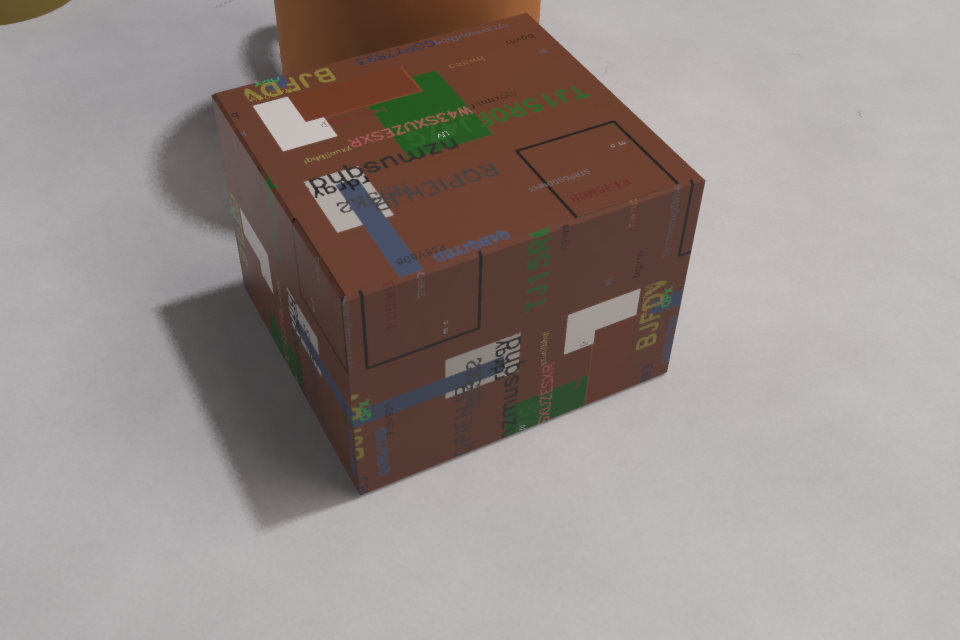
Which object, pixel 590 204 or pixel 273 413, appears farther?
pixel 273 413

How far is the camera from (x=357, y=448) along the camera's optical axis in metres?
0.240

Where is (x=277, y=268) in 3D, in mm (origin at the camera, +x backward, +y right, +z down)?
(-252, -45, -11)

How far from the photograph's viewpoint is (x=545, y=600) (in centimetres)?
23.5

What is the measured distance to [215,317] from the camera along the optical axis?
29.1 centimetres

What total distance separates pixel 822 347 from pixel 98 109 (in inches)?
8.97

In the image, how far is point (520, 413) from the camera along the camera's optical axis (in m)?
0.261

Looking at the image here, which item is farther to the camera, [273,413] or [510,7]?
[510,7]

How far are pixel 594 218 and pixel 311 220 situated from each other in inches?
2.22

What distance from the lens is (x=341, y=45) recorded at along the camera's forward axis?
0.944ft

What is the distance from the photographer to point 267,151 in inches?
9.47

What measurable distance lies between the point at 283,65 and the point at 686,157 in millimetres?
122

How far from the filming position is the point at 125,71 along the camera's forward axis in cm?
37.0

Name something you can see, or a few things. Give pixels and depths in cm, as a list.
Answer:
- box (455, 240): 22.2 cm

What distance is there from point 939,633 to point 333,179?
0.506 feet

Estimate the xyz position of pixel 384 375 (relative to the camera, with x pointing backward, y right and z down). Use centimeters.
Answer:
(-22.9, -1.9, 1.1)

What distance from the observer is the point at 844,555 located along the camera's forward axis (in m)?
0.244

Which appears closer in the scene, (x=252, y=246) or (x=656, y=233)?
(x=656, y=233)
